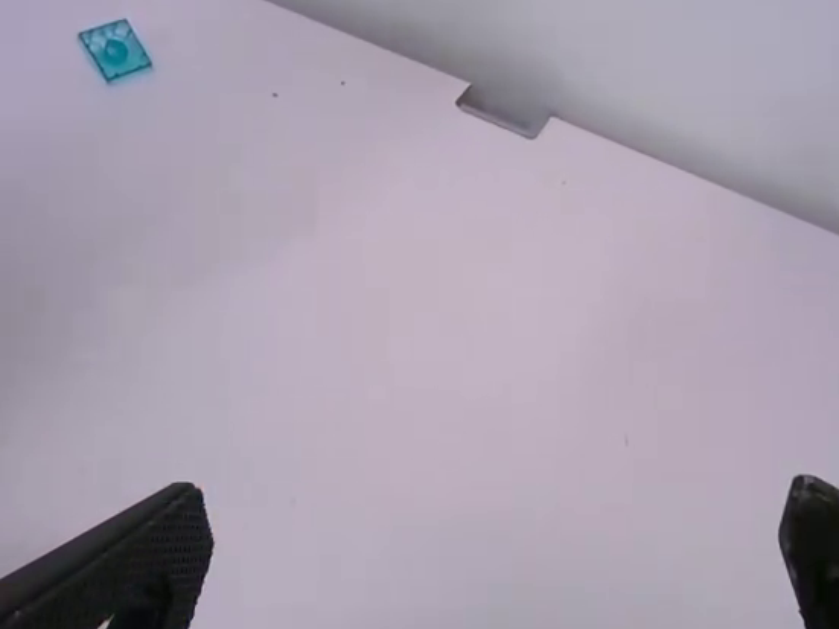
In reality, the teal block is 33 mm wide.
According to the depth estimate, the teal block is 404 mm from the camera.
